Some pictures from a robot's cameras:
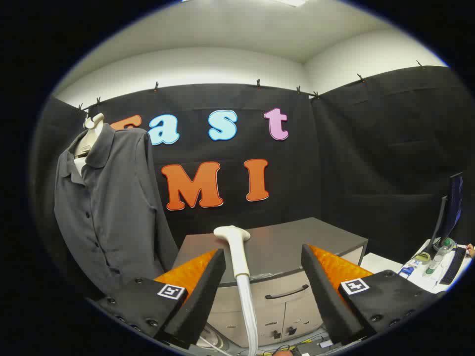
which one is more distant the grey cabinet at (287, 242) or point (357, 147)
It's point (357, 147).
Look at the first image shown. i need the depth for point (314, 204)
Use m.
I'd say 1.225 metres.
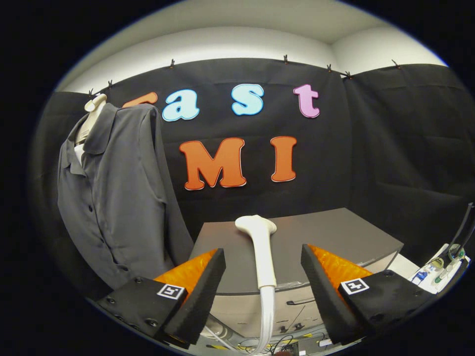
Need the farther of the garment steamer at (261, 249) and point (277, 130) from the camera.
Point (277, 130) is deeper.
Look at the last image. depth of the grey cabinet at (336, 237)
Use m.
Somewhere near 0.363 metres.
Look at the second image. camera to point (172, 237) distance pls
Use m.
0.319 metres.
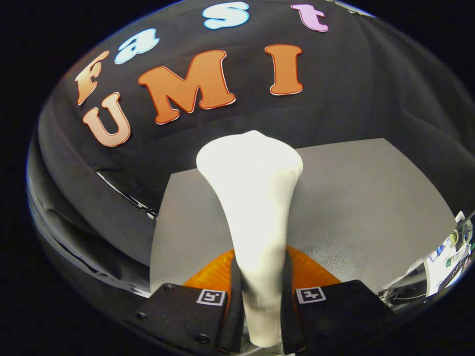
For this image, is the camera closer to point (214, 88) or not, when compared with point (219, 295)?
no
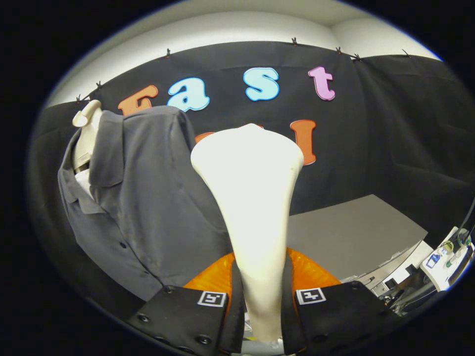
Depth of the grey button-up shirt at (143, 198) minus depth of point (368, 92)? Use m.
-0.509 metres, approximately.
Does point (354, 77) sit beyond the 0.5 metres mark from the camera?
yes
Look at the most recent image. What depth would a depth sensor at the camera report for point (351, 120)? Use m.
Roughly 0.875 metres.
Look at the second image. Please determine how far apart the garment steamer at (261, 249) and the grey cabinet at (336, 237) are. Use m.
0.228 metres or so.
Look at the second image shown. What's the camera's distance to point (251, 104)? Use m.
About 0.920 metres from the camera.
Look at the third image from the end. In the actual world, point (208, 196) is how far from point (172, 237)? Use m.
The distance is about 0.708 metres.
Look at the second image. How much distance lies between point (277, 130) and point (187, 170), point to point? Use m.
Approximately 0.635 metres.
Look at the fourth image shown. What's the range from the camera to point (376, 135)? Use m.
Depth: 0.838 metres.
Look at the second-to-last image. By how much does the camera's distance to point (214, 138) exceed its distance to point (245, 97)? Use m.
Point (214, 138) is 0.141 metres farther back.
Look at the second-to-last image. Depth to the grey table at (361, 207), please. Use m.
I'd estimate 0.208 metres.
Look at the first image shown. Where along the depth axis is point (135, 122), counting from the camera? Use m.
Estimated at 0.951 metres.
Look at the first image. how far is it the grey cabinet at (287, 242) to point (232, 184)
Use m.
I'd say 0.709 metres.
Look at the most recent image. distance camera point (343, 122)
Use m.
About 0.884 metres.
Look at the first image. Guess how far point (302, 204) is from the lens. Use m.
I'd say 1.206 metres.
